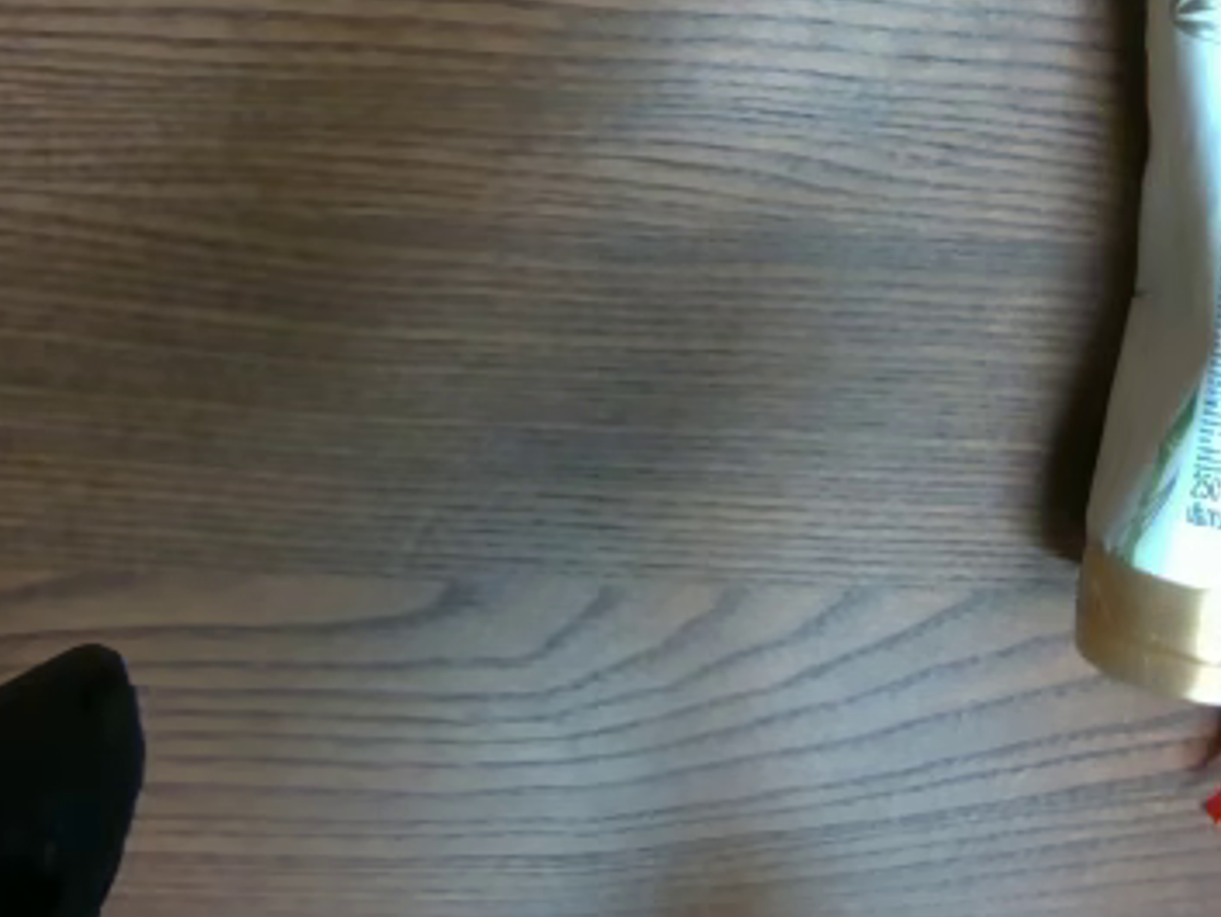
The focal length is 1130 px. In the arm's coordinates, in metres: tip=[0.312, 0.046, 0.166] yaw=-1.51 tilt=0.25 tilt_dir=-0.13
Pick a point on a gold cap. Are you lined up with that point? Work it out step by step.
Gold cap: pixel (1198, 641)
Going straight down, the gripper lands at: (674, 300)
Error right in the picture ≈ 0.109 m
Error up in the picture ≈ -0.063 m
Picture right, in the arm's axes = (cos(yaw), sin(yaw)) = (cos(-1.51), sin(-1.51)) = (0.061, -0.998)
Picture up, in the arm's axes = (-sin(yaw), cos(yaw)) = (0.998, 0.061)
Move = error right × picture right + error up × picture up = 0.109 × (0.061, -0.998) + (-0.063) × (0.998, 0.061) = (-0.056, -0.113) m
New position = tip + move = (0.312, 0.046) + (-0.056, -0.113) = (0.256, -0.067) m
Distance to move = √((-0.056)² + (-0.113)²) = 0.126 m
Lined up (within 0.02 m)? 0.126 ≥ 0.02, so no
